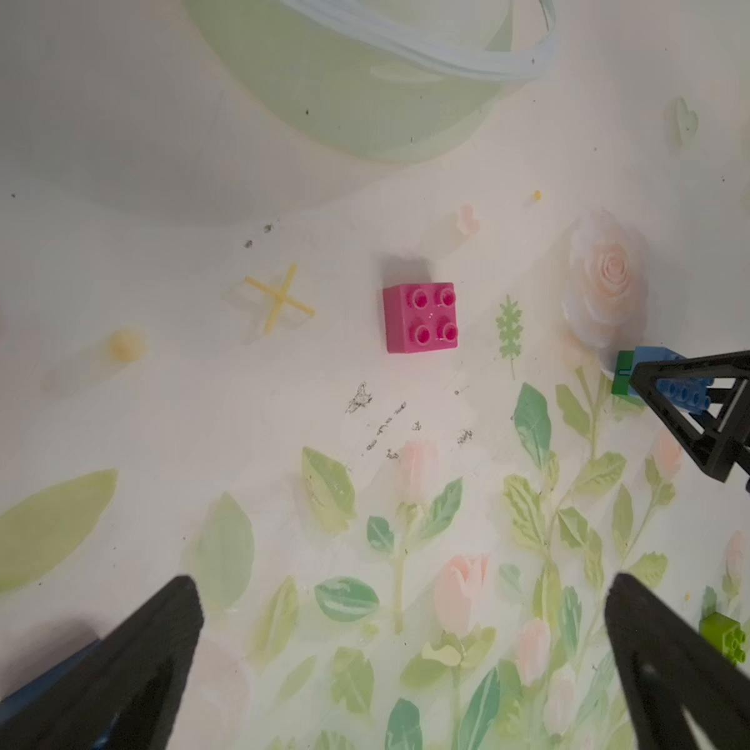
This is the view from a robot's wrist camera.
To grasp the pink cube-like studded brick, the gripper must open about 1.4 inches.
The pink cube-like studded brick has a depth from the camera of 8.0 inches.
